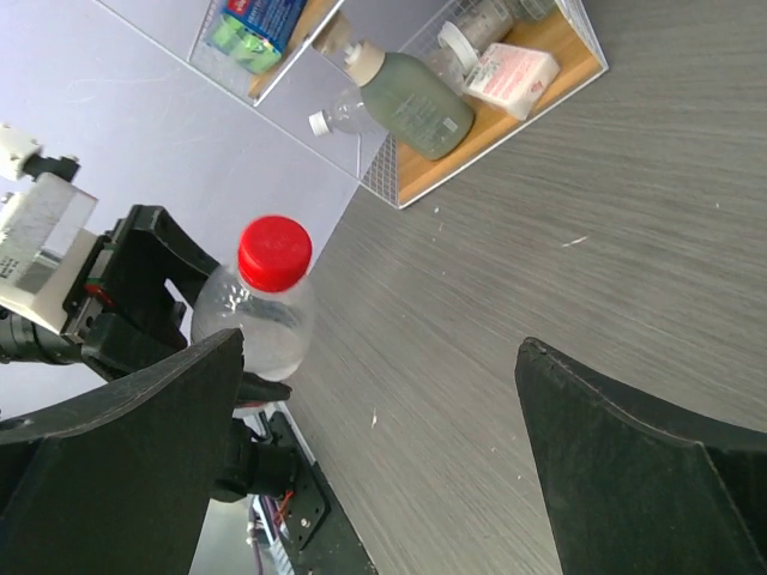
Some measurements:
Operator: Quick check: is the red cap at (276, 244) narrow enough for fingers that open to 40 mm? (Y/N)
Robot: Y.
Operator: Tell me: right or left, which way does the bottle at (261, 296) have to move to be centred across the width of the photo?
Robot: Right.
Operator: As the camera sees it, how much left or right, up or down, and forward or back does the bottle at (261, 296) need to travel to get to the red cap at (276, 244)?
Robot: Right by 12 mm, up by 22 mm and back by 23 mm.
